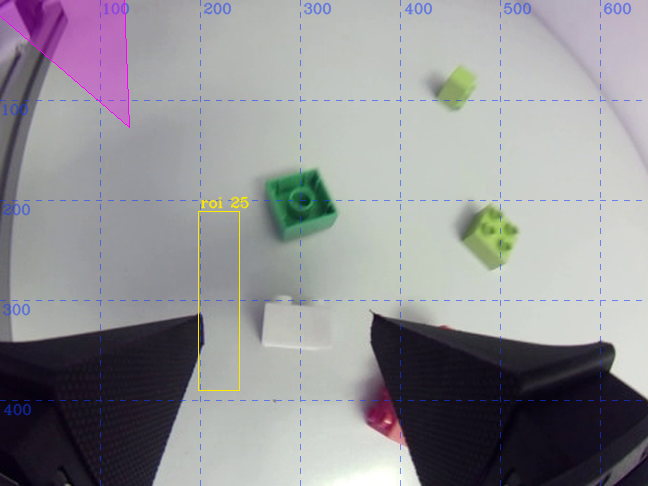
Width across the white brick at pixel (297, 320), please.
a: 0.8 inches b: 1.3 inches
a

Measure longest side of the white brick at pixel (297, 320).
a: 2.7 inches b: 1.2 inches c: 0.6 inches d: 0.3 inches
b

